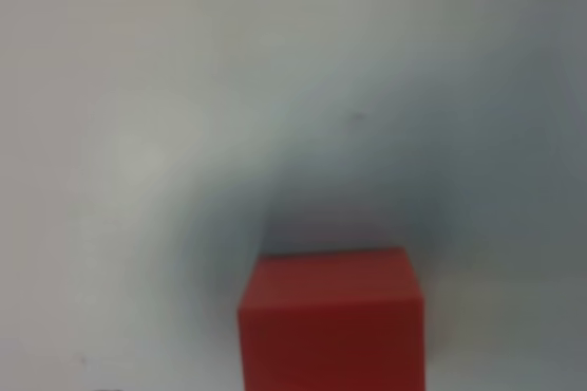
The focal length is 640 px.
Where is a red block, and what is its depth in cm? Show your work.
Location: (332, 322)
Endpoints: (243, 363), (423, 352)
Size in the image = sqrt((423 - 243)^2 + (363 - 352)^2) = 180 px
True size ≈ 3.8 cm
Depth = focal length * true size / size in the image = 640 * 3.8 / 180 = 13.5 cm
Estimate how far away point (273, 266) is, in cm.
16.4
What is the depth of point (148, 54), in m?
0.159
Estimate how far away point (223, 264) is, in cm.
17.2
